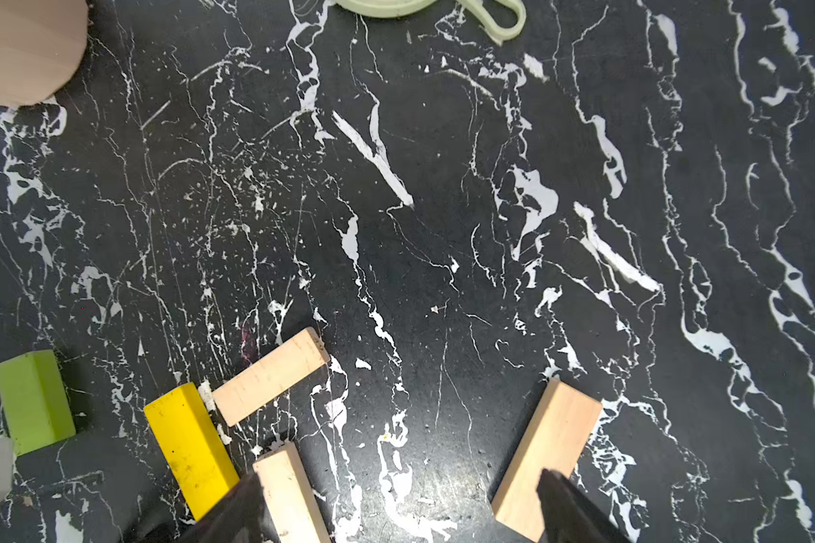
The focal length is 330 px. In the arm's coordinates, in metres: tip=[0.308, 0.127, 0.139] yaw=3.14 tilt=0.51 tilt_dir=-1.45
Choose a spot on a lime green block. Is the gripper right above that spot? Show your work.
Lime green block: pixel (38, 414)
Spot straight below the gripper: (420, 390)
Error right in the image ≈ -0.256 m
Error up in the image ≈ -0.016 m
Image right, in the arm's axes = (cos(yaw), sin(yaw)) = (cos(3.14), sin(3.14)) = (-1.000, 0.002)
Image up, in the arm's axes = (-sin(yaw), cos(yaw)) = (-0.002, -1.000)
Move = error right · image right + error up · image up = -0.256 · (-1.000, 0.002) + (-0.016) · (-0.002, -1.000) = (0.256, 0.015) m
Goal = tip + move = (0.308, 0.127) + (0.256, 0.015) = (0.564, 0.142) m
Distance to move = √(0.256² + 0.015²) = 0.256 m
Lined up (within 0.02 m)? 0.256 ≥ 0.02, so no
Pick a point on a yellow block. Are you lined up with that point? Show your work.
Yellow block: pixel (186, 435)
Spot straight below the gripper: (420, 390)
Error right in the image ≈ -0.153 m
Error up in the image ≈ -0.027 m
Image right, in the arm's axes = (cos(yaw), sin(yaw)) = (cos(3.14), sin(3.14)) = (-1.000, 0.002)
Image up, in the arm's axes = (-sin(yaw), cos(yaw)) = (-0.002, -1.000)
Move = error right · image right + error up · image up = -0.153 · (-1.000, 0.002) + (-0.027) · (-0.002, -1.000) = (0.153, 0.027) m
Goal = tip + move = (0.308, 0.127) + (0.153, 0.027) = (0.461, 0.154) m
Distance to move = √(0.153² + 0.027²) = 0.155 m
Lined up (within 0.02 m)? 0.155 ≥ 0.02, so no
